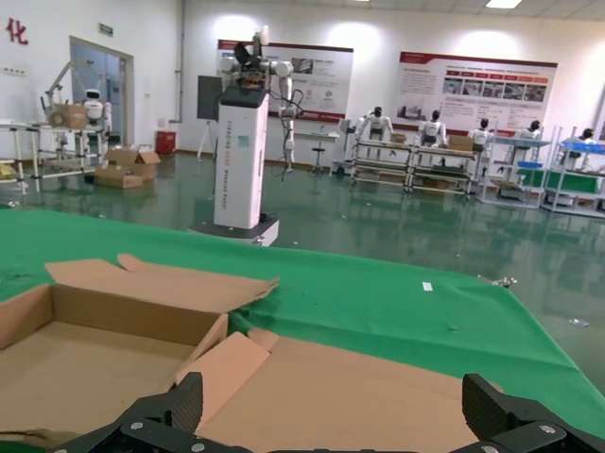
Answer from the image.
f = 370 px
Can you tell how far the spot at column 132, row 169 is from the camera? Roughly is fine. Close to 193 inches.
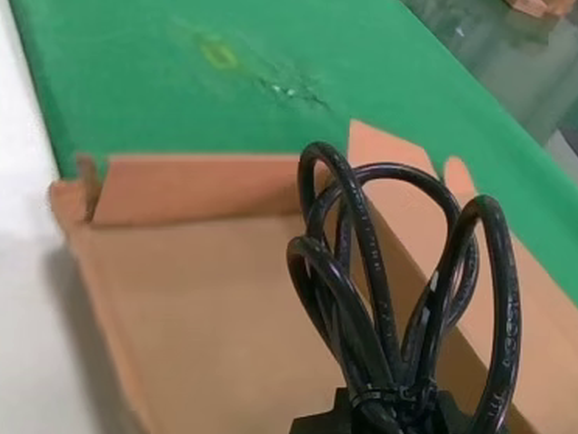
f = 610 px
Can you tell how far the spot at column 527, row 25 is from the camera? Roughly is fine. Close to 167 inches.
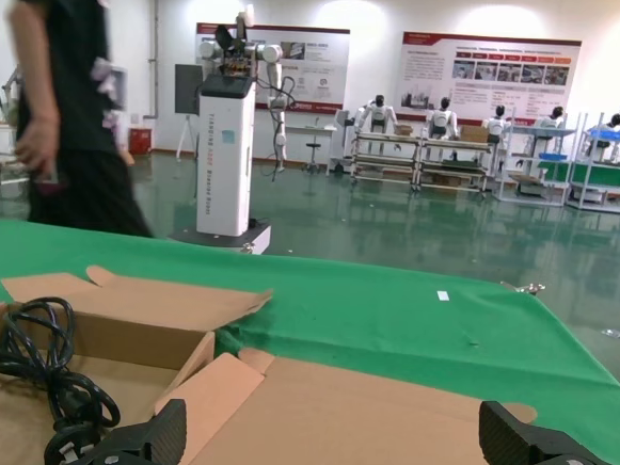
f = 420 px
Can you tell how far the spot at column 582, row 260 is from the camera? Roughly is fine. Close to 144 inches.
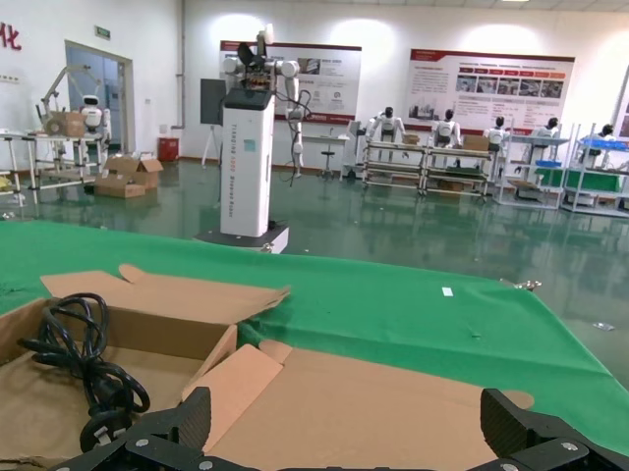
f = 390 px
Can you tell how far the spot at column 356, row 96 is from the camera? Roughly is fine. Close to 256 inches.
